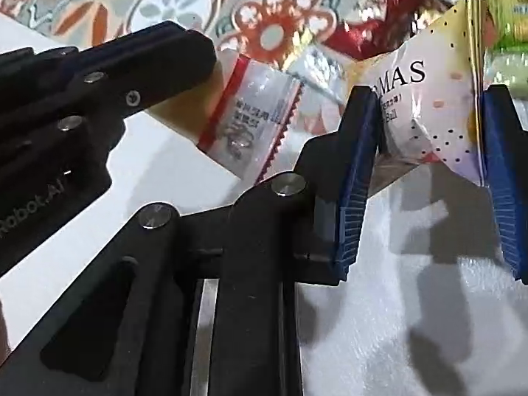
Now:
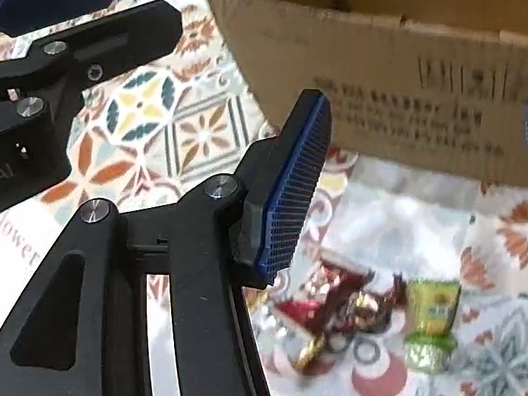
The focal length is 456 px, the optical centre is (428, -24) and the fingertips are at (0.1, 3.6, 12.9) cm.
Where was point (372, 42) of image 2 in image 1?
out of view
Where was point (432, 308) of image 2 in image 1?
[516, 8]
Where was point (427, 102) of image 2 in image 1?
out of view
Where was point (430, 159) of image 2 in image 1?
out of view
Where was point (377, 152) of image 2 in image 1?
out of view
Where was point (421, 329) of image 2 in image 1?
[508, 34]
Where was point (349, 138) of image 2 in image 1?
out of view
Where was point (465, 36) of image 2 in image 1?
out of view
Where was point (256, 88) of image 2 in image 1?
out of view
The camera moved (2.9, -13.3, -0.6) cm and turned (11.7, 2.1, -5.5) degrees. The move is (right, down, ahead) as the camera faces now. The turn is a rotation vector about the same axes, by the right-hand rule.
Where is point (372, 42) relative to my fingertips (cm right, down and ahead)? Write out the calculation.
Match in image 1: out of view, so can't triangulate
Depth ≈ 22.1 cm
Right of the camera = (x − centre x) × depth / focal length = (372 − 428) × 22.1 / 456 = -2.7 cm
Down from the camera = (y − centre y) × depth / focal length = (42 − (-24)) × 22.1 / 456 = 3.2 cm
Offset = (right, down, depth) − fingertips = (-2.7, 3.2, 22.1) − (0.1, 3.6, 12.9) = (-2.8, -0.4, 9.2) cm
Between the fingers? no
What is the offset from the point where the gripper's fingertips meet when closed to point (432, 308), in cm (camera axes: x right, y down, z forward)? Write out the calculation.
Match in image 1: (516, 8)
Lens distortion: too large to triangulate
Depth ≈ 21.6 cm
Right of the camera ≈ 0.2 cm
Down from the camera ≈ 19.6 cm
Offset = (right, down, depth) − fingertips = (0.2, 19.6, 21.6) − (0.1, 3.6, 12.9) = (0.1, 16.0, 8.7) cm
Between the fingers? no
